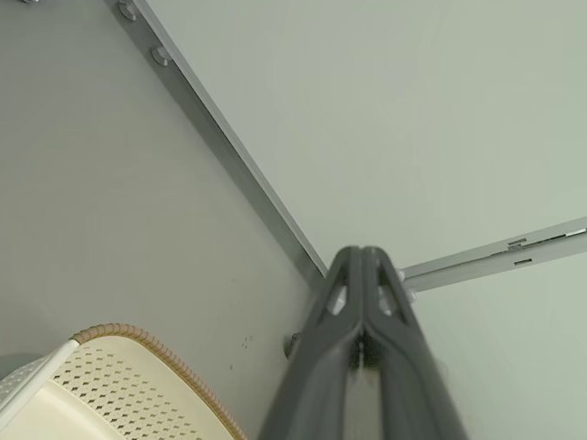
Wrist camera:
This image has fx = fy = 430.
Query: How far is the spot at pixel (499,202) from where the picture was taken (m)? Leave out the unit.
Result: 0.770
Query: How far is the spot at pixel (227,209) from where the picture was taken (m)? Leave out the unit.
Result: 0.873
Query: How far is the spot at pixel (235,3) from where the picture was taken (m)? Leave out the unit.
Result: 0.695
Query: How far is the spot at pixel (3,166) from where the picture was taken (m)? Leave out the unit.
Result: 0.549
Query: How far is the spot at pixel (562,63) from where the picture was taken (m)? Leave out the unit.
Result: 0.610
